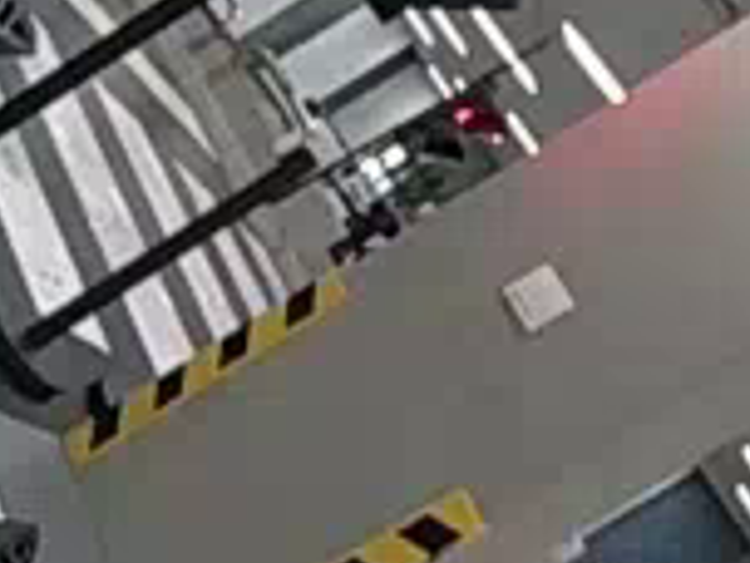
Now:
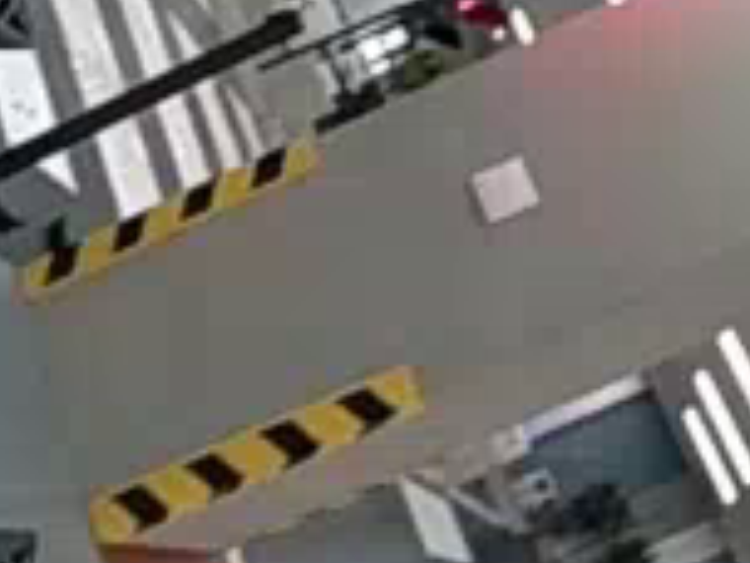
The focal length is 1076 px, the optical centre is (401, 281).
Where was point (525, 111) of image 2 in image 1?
[545, 214]
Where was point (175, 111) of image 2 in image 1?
[196, 262]
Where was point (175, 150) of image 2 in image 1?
[201, 301]
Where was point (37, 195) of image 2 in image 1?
[73, 360]
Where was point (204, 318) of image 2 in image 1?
[254, 464]
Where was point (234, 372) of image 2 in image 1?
[290, 516]
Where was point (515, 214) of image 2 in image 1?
[552, 321]
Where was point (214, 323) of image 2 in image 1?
[264, 468]
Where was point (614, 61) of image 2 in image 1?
[625, 155]
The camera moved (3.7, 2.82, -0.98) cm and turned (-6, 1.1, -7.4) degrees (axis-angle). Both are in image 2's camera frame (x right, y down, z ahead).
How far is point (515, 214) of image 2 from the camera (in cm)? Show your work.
In image 1: (552, 321)
Lens distortion: small
With the camera's turn undone = (552, 321) rotated by (6, -1.1, 7.4) degrees = (532, 226)
Disparity in x = 532 - 515 = 17 px
Pixels from centre = 532 - 401 = 131 px
Depth = (focal length · move right - pixels from centre · move ahead) / disparity = (1076 · 3.7 - 131 · (-0.98)) / 17 = (3981.2 - (-128.38)) / 17 = 4109.58 / 17 = 241.7 cm
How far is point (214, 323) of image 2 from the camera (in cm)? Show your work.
In image 1: (264, 468)
Lens distortion: small
With the camera's turn undone = (264, 468) rotated by (6, -1.1, 7.4) degrees = (229, 334)
Disparity in x = 229 - 214 = 15 px
Pixels from centre = 229 - 401 = -172 px
Depth = (focal length · move right - pixels from centre · move ahead) / disparity = (1076 · 3.7 - (-172) · (-0.98)) / 15 = (3981.2 - 168.56) / 15 = 3812.64 / 15 = 254.2 cm
